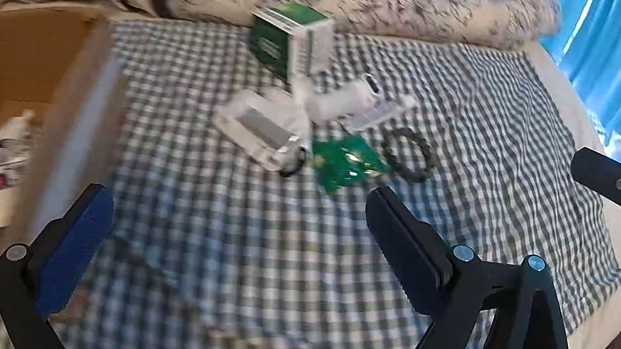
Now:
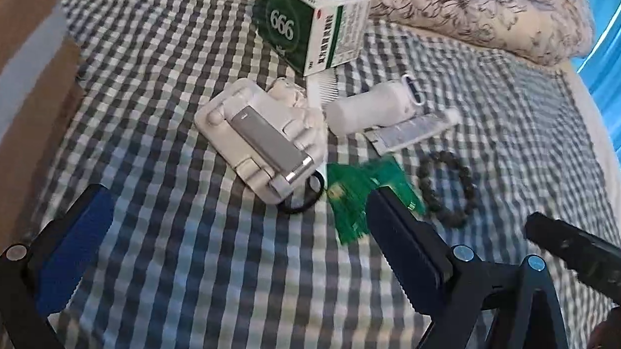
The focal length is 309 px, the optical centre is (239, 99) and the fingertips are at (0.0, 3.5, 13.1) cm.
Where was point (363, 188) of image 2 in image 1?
[337, 157]
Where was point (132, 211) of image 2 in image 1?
[175, 186]
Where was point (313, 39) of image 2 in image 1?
[292, 56]
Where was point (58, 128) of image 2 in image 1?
[114, 137]
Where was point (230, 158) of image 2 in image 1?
[242, 144]
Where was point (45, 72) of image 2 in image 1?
[110, 99]
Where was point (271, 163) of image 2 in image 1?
[272, 144]
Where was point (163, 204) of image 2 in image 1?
[197, 179]
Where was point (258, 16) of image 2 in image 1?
[251, 42]
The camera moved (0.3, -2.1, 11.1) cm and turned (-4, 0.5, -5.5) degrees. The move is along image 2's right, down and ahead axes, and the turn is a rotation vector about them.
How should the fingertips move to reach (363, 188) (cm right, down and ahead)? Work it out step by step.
Match in image 1: (337, 157)
Lens distortion: too large to triangulate
Estimated depth ≈ 22.1 cm
Right of the camera ≈ 9.6 cm
Down from the camera ≈ 7.0 cm
From the fingertips = (right, down, depth) − fingertips = (9.6, 7.0, 22.1) − (0.0, 3.5, 13.1) = (9.6, 3.5, 9.0) cm
Between the fingers? no
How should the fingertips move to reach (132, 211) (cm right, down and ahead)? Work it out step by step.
Match in image 1: (175, 186)
Lens distortion: too large to triangulate
Estimated depth ≈ 20.7 cm
Right of the camera ≈ -7.9 cm
Down from the camera ≈ 8.3 cm
From the fingertips = (right, down, depth) − fingertips = (-7.9, 8.3, 20.7) − (0.0, 3.5, 13.1) = (-7.9, 4.8, 7.6) cm
Between the fingers? no
